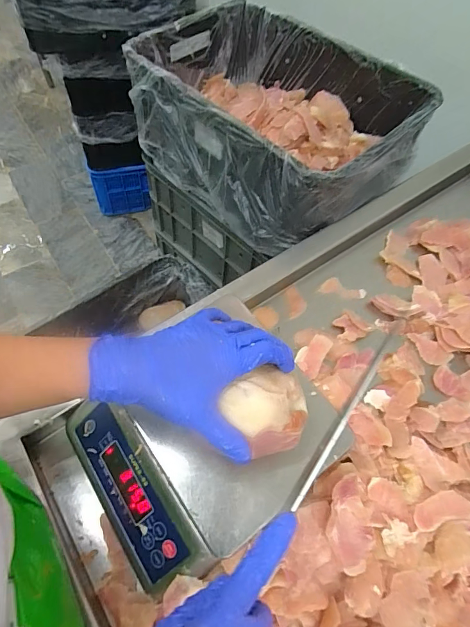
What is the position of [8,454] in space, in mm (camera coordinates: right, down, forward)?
(-264, 162, 464)

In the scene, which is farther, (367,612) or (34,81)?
(34,81)

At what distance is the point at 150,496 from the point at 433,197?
0.742m

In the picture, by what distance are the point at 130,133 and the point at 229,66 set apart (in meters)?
0.642

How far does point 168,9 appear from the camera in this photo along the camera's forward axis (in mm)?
1063

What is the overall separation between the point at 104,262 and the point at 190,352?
142.2 centimetres

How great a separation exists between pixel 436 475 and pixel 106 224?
5.269ft

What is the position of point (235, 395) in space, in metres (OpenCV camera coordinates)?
(-0.001, 0.069, 0.349)

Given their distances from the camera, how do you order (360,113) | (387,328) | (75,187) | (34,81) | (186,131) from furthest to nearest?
(34,81)
(75,187)
(360,113)
(186,131)
(387,328)

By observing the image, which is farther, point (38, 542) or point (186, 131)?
point (186, 131)

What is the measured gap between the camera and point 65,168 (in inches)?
74.41

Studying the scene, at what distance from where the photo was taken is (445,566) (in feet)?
1.370

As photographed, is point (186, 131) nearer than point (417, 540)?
No

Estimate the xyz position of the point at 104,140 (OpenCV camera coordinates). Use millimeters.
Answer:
(-492, -655, 1435)

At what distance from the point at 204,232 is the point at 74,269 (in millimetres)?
882

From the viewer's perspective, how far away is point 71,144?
200.1cm

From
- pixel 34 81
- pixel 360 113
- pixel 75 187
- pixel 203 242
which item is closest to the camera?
pixel 360 113

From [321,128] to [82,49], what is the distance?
0.873 m

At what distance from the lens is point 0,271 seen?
1.645 meters

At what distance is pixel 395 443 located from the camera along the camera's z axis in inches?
19.81

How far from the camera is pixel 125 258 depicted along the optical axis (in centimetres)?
165.9

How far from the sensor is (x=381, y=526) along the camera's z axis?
43.4 centimetres

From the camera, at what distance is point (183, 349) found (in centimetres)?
34.4
